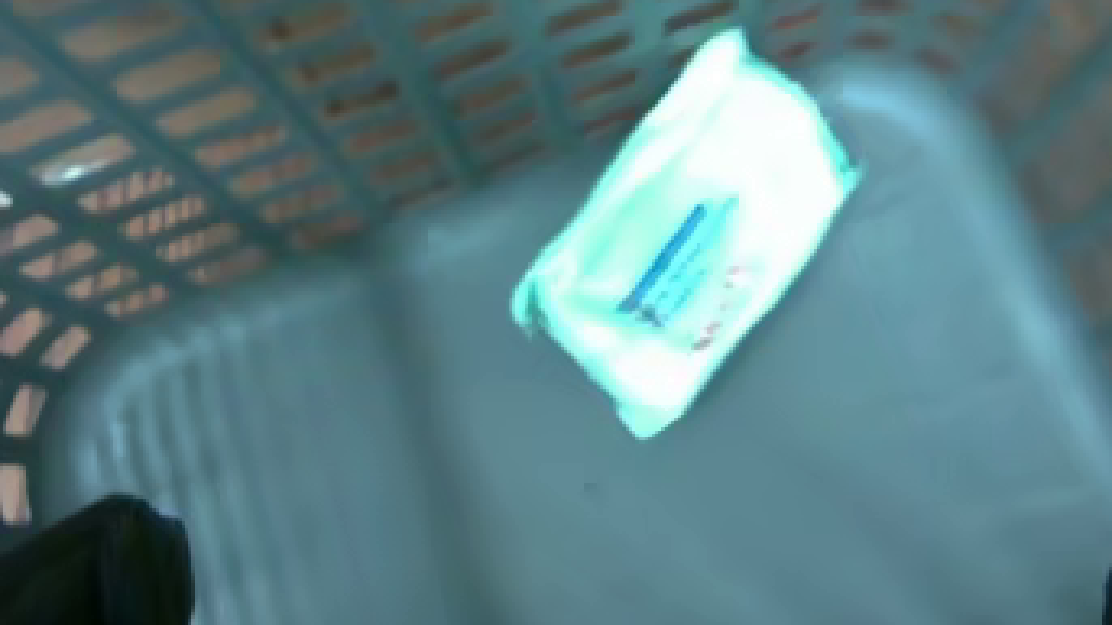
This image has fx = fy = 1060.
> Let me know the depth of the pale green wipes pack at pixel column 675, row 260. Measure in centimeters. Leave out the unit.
34.8
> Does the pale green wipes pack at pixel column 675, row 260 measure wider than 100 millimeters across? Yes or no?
No.
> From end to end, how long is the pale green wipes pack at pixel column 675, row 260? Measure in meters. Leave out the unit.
0.120
